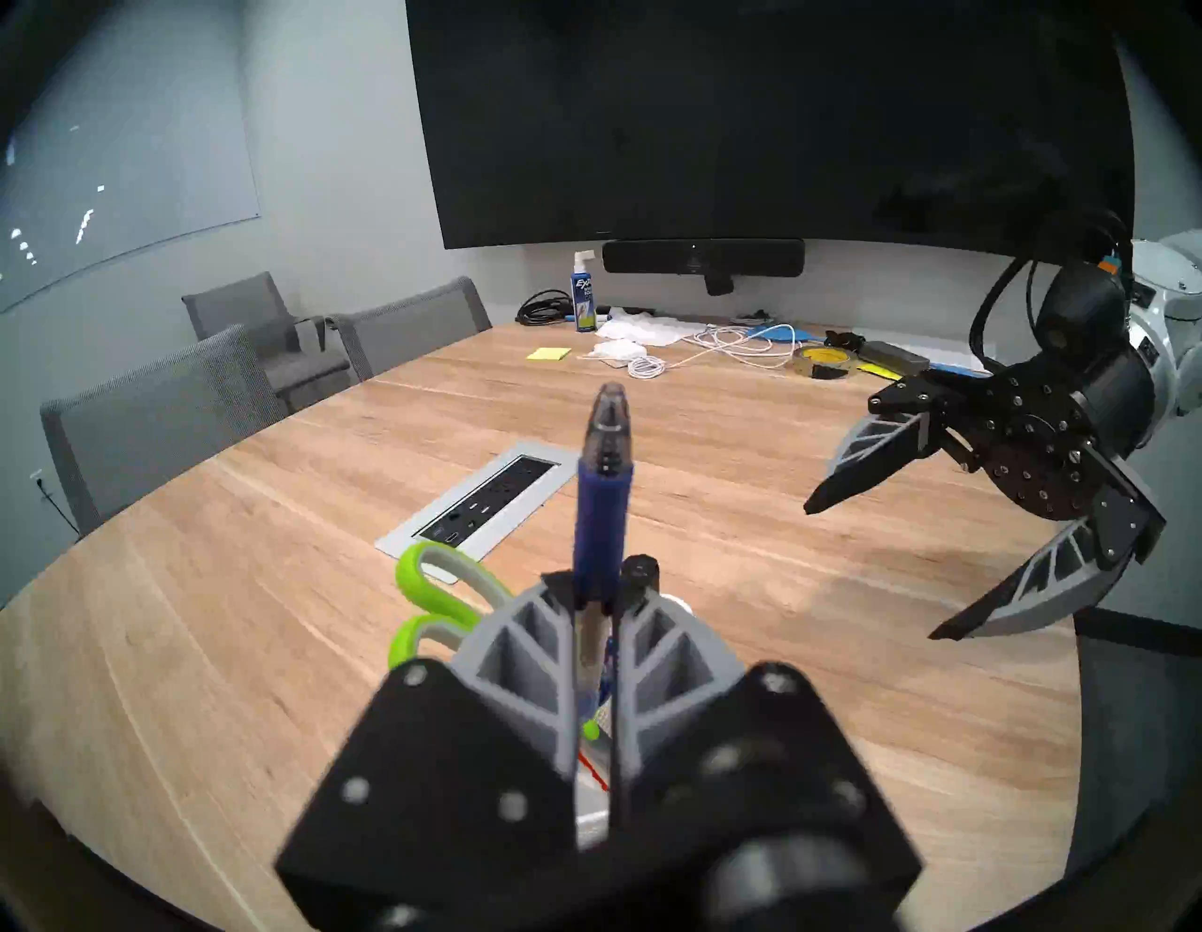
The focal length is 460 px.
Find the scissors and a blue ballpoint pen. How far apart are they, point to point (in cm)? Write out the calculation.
Scissors: at (448, 619), depth: about 17.2 cm
Blue ballpoint pen: at (607, 464), depth: about 8.4 cm
Offset in the image plane: about 8.5 cm
Depth offset = 17.2 - 8.4 = 8.8 cm
Total distance = sqrt(offset in the image plane^2 + depth offset^2) = sqrt(8.5^2 + 8.8^2) = 12.2 cm
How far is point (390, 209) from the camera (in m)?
1.54
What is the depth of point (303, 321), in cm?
208.4
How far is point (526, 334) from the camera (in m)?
1.16
